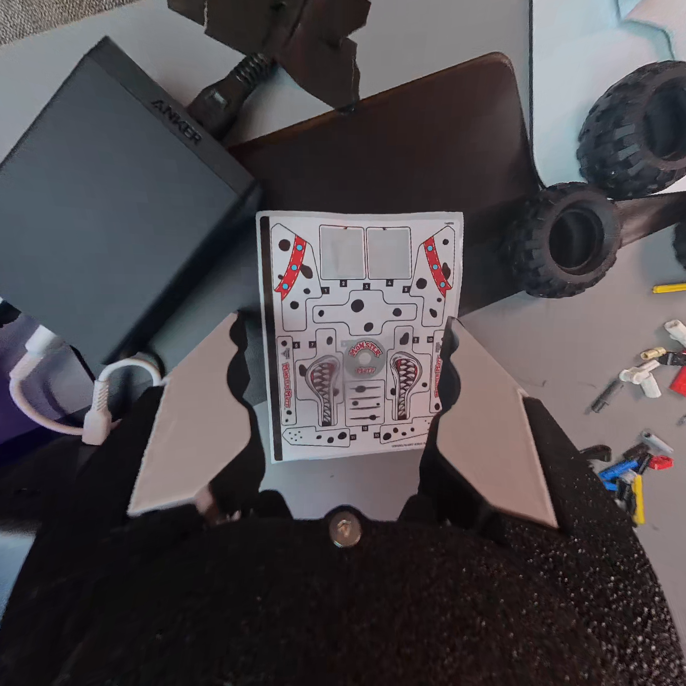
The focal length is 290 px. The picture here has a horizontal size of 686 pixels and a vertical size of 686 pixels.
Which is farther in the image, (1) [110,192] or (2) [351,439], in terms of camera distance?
(2) [351,439]

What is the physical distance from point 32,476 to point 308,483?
0.120 metres

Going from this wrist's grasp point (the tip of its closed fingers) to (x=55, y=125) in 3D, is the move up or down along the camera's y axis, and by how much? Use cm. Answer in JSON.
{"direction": "up", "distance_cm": 6.3}

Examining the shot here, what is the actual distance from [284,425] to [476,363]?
0.353 ft

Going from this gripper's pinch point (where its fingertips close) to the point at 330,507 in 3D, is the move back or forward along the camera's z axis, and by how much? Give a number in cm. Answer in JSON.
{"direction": "forward", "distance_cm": 2.2}

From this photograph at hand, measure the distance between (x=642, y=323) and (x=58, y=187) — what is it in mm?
306

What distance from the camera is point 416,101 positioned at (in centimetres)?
14.2

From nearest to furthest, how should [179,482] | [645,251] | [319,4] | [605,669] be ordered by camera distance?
[605,669] → [179,482] → [319,4] → [645,251]

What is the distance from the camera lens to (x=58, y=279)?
0.367ft

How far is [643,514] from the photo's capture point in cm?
20.7

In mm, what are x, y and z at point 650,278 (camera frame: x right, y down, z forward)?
(188, -39, 176)

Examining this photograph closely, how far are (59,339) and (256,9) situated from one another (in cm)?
16.7

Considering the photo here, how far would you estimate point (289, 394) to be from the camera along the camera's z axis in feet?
0.521

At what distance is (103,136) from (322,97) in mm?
93

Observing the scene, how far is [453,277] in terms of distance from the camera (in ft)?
0.510

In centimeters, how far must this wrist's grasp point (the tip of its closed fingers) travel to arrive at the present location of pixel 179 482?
10.7

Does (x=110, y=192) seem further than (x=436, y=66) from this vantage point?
No

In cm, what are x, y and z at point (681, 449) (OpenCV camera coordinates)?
(23.7, 7.5, 20.2)

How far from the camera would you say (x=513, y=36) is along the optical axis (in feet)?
0.468

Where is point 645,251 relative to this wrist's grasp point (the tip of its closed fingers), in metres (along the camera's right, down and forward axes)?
(0.182, -0.041, 0.020)

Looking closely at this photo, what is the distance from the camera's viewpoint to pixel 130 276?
0.115m

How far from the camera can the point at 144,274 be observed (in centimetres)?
11.5

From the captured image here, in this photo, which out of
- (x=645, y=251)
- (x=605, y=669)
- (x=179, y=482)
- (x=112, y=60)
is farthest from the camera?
(x=645, y=251)

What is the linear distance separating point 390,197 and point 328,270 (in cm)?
4.9

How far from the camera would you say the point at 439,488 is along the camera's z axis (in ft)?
0.234

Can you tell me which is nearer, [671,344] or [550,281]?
[550,281]

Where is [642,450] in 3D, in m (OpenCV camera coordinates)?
(0.200, 0.072, 0.192)
